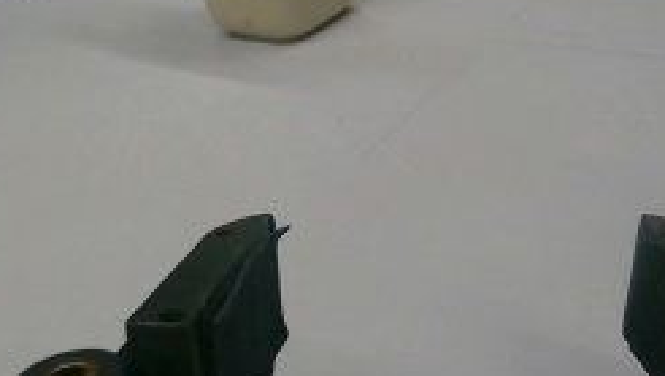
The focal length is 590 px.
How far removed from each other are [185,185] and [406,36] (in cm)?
17.1

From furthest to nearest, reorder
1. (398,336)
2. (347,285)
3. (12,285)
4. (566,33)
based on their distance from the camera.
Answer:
(566,33)
(12,285)
(347,285)
(398,336)

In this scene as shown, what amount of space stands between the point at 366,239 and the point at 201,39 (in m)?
0.257

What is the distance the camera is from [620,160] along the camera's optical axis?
222mm

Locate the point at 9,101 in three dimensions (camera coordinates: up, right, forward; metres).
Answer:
(0.050, -0.191, 0.382)

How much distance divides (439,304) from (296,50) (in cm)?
23.4

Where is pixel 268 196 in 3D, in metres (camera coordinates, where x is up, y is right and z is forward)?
(-0.004, -0.025, 0.248)

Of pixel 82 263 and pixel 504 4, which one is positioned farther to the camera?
pixel 504 4

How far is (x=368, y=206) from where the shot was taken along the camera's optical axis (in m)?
0.229

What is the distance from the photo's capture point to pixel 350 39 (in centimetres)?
37.3

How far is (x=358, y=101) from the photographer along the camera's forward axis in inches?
11.93

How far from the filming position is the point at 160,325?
2.74 inches

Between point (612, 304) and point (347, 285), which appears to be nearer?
point (612, 304)

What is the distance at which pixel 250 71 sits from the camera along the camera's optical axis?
0.359 meters

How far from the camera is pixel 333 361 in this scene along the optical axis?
17.1 cm

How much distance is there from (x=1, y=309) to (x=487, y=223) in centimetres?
17.6

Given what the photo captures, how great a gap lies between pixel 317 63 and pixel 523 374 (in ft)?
0.785

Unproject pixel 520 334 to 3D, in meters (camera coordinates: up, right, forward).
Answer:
(-0.043, 0.055, 0.165)

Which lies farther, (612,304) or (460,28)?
(460,28)

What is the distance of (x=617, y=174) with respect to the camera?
0.705 ft

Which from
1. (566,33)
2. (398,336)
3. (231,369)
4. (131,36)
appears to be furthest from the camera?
(131,36)

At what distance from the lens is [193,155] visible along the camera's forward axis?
0.945 ft

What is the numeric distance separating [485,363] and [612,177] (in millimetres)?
101
